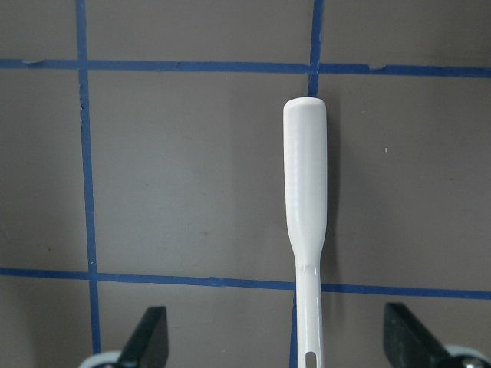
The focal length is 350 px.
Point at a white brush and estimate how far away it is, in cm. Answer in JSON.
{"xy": [304, 114], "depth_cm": 31.4}
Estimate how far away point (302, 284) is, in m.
0.337
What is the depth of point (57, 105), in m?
0.381
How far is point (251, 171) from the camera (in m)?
0.383
